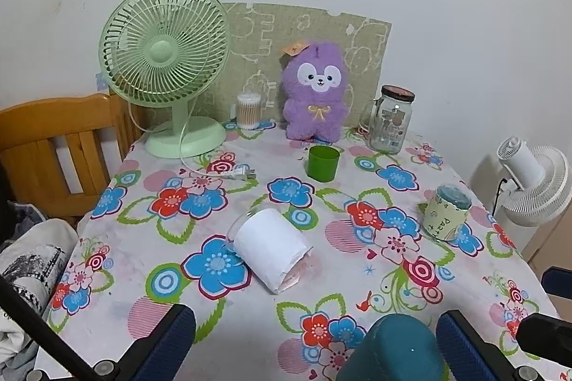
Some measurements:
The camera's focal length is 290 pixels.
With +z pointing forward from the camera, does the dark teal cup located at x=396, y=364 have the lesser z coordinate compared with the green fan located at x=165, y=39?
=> yes
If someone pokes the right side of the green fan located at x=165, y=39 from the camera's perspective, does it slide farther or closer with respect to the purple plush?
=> farther
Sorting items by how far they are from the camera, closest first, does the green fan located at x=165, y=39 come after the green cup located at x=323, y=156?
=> no
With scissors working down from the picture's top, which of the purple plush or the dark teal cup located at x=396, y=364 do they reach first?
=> the purple plush
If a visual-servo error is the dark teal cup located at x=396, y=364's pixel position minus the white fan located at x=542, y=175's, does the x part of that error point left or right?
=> left
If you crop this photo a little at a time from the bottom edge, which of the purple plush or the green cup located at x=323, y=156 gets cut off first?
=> the green cup
